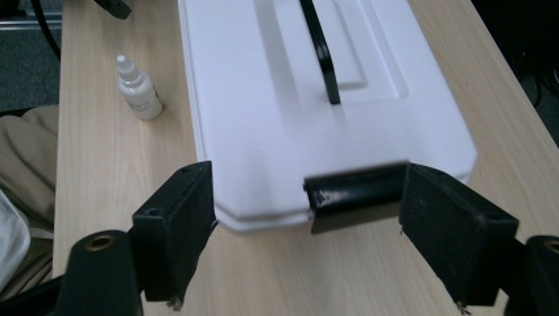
1. Am I right that point [205, 261] is closer to the camera than point [133, 37], or not? True or false?
true
2. Would you say point [392, 146] or point [248, 254] is farther from the camera? Reply in plain English.
That's point [248, 254].
3. closest to cam between point [335, 100] and point [528, 29]? Reply in plain English.
Point [335, 100] is closer to the camera.
4. I want to know how far point [335, 100] is from point [228, 37]. (in centimeters) Reply in plain English.
8.1cm or so.
